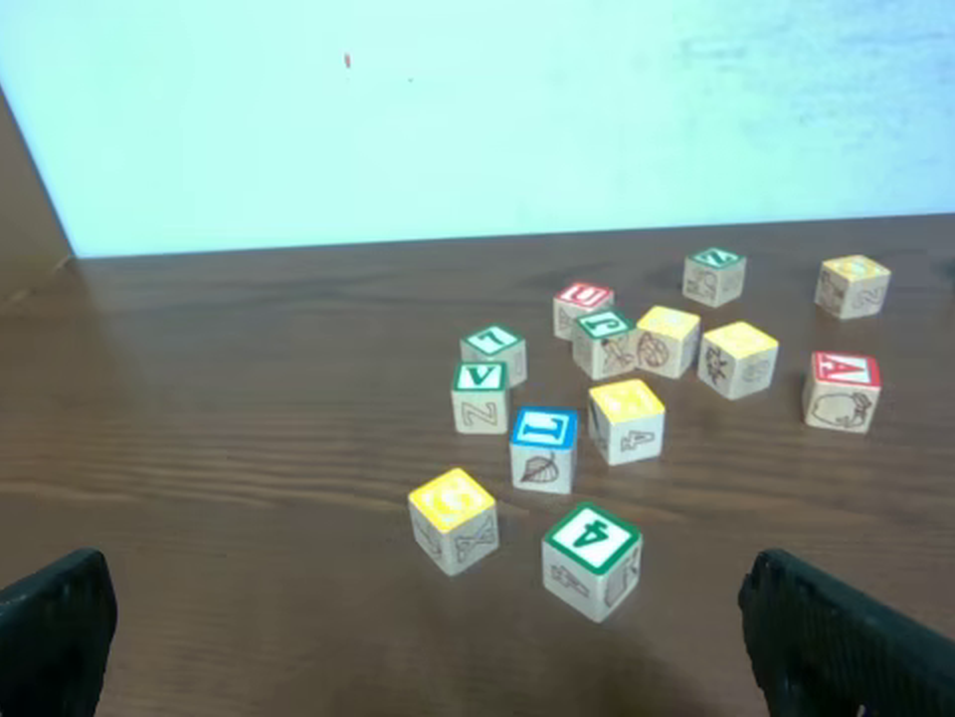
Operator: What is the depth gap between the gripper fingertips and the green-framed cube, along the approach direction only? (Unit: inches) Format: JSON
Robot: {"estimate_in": 5.0}
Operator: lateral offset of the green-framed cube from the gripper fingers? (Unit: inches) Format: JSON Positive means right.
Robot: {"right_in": 2.7}
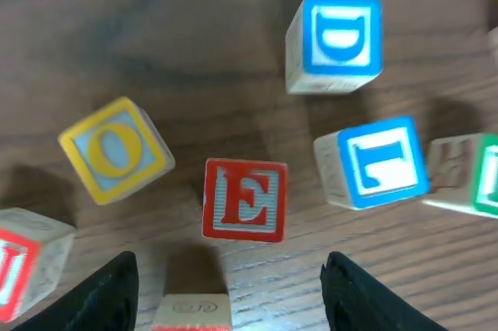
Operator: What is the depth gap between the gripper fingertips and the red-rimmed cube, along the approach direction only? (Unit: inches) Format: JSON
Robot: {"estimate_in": 0.5}
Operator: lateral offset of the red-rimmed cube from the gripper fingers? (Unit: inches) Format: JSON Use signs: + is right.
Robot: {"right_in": -0.5}
